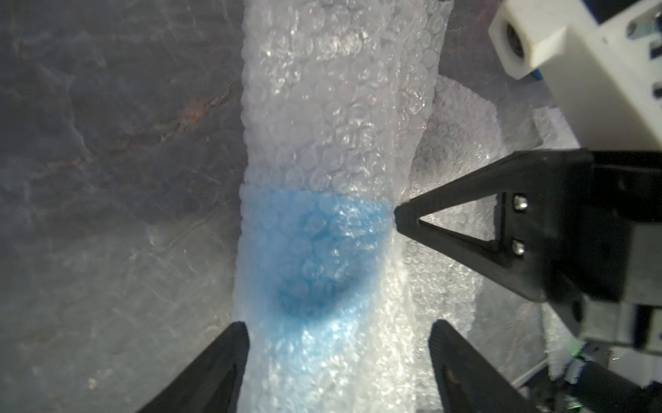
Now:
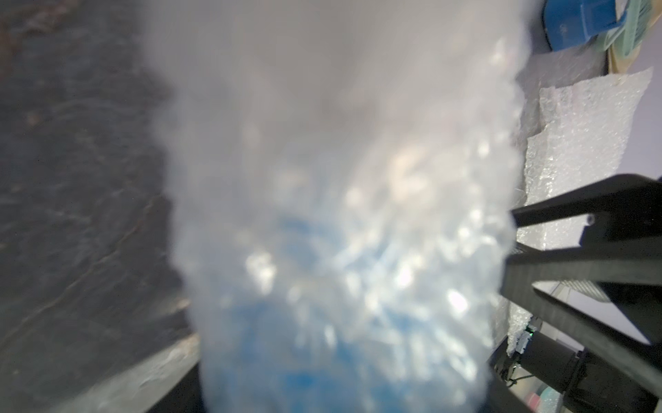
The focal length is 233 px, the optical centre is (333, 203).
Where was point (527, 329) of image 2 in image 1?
[577, 357]
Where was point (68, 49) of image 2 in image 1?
[223, 111]
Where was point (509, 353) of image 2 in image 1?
[553, 378]
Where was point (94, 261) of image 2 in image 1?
[220, 202]
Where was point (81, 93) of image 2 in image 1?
[225, 128]
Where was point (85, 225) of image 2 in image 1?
[219, 185]
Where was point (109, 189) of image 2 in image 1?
[229, 169]
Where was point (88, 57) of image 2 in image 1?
[229, 114]
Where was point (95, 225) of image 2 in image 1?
[222, 185]
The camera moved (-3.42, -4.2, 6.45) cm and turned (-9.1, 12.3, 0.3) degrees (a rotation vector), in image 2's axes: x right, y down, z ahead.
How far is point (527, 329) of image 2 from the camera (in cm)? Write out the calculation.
Same point in image 1: (577, 357)
Lens distortion: small, but non-square pixels can throw off triangulation
Depth by eye ≈ 37.4 cm
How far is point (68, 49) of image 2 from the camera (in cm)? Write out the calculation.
Same point in image 1: (223, 111)
Lens distortion: small, but non-square pixels can throw off triangulation
Depth by eye ≈ 6.4 cm
